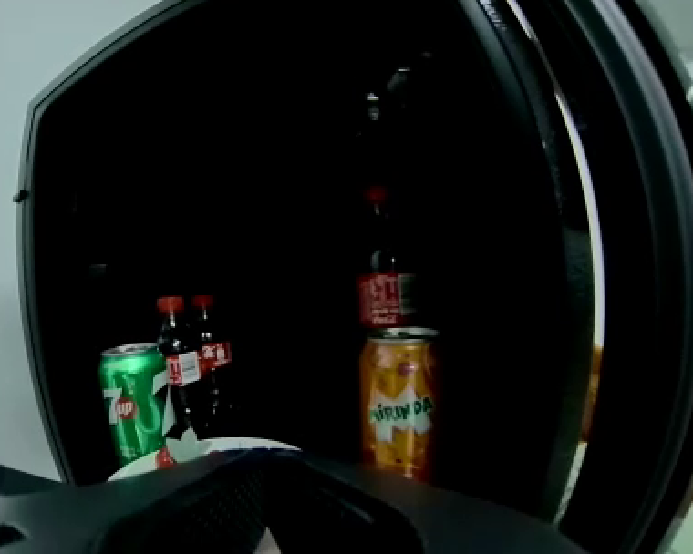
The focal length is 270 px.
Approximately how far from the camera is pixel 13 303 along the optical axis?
118 millimetres

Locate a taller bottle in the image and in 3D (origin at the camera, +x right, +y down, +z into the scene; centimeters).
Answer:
(385, 279), at (3.3, 0.2, 23.6)

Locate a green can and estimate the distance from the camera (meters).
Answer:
[132, 401], 0.161 meters

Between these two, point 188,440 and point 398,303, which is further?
point 398,303

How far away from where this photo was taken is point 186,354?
0.237 meters

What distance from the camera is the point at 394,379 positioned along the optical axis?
17.1 cm

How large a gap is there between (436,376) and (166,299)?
25.6 centimetres

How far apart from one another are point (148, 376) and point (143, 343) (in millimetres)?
48

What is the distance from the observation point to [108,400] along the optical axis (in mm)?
154

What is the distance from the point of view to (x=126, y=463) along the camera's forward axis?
15.0 cm

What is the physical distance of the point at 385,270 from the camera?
242 mm

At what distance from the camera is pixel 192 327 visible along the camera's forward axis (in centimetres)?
27.2

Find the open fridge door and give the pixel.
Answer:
(633, 239)

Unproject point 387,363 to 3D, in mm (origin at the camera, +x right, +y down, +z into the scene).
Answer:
(27, 54, 173)

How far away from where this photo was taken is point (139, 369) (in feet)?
0.565

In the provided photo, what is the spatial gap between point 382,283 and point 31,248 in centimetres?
29.0

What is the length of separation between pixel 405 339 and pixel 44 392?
0.281 metres

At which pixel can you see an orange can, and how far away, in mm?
(400, 401), 168 mm

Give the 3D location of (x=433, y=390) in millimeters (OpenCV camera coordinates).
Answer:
(58, 71, 171)
